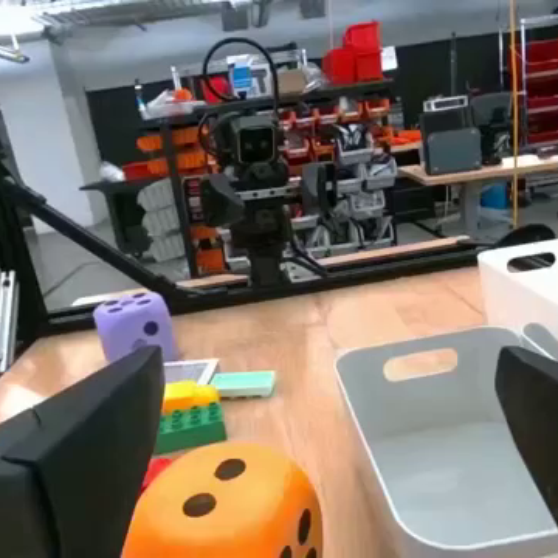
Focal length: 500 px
[request] With 20 centimeters more along my pointing direction, would I still be short of the yellow block at <185, 396>? (Y/N)
[reply] Y
[request] In your own frame, how far and which ways do you need to move to touch the green block at <192, 428>? Roughly is fine.
[reply] 9 centimeters left, 21 centimeters down, 26 centimeters forward
[request] Looking through the gripper camera, what's the vertical distance between the gripper's aim line and the yellow block at <185, 396>? Roughly is fine.
[reply] 20 centimeters down
[request] Please report the left/right offset of the yellow block at <185, 396> from the gripper. Roughly is fine.
[reply] 10 centimeters left
